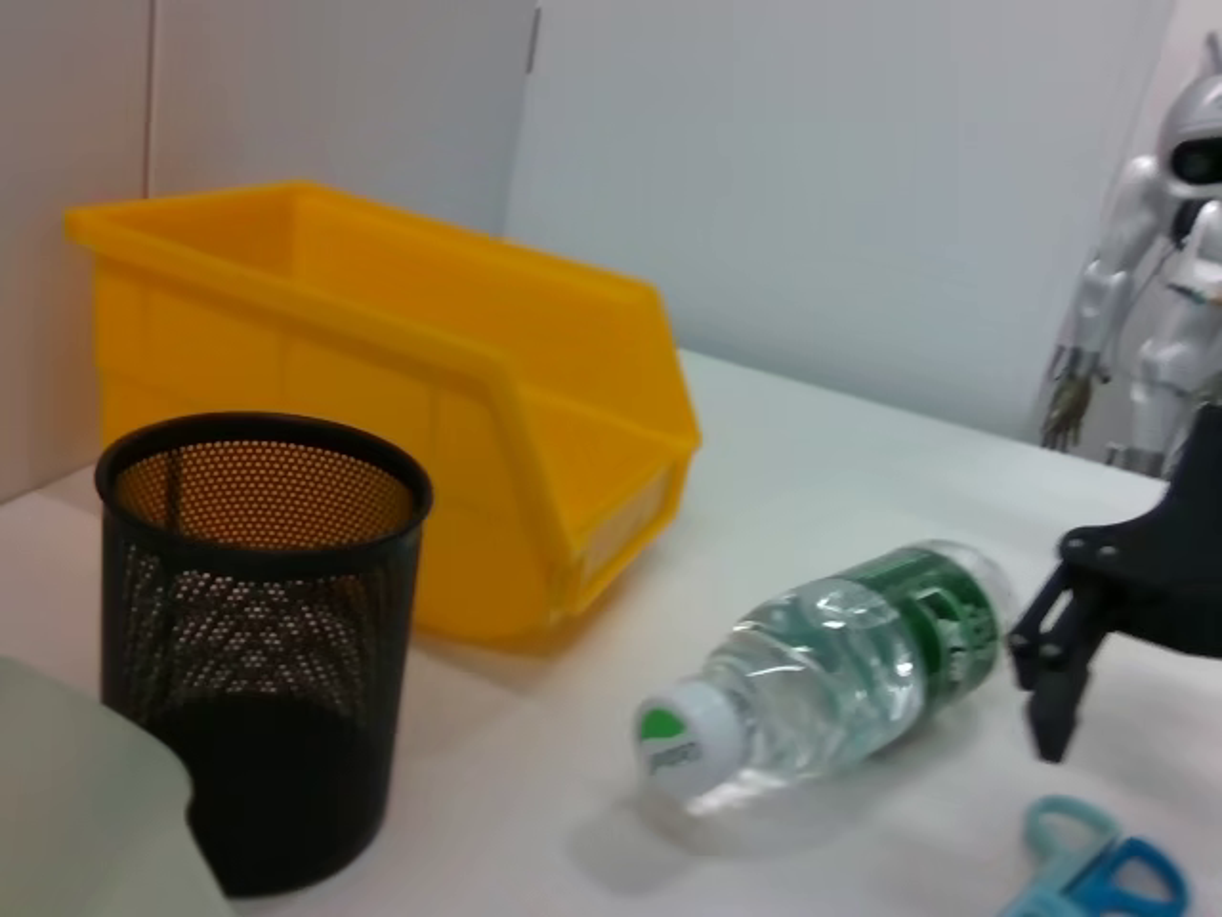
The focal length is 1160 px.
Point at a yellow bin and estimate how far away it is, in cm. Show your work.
Location: (558, 335)
Edges: (96, 324), (678, 499)
Size in the image = √((678 - 96)² + (499 - 324)²) = 608 px
Physical size ≈ 23.8 cm
Depth = focal length · physical size / size in the image = 1160 · 23.8 / 608 = 45.4 cm
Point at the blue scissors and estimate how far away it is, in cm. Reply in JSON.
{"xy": [1075, 877], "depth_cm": 36.3}
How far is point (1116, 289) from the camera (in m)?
2.211
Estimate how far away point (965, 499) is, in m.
0.664
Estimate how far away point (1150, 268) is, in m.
2.226
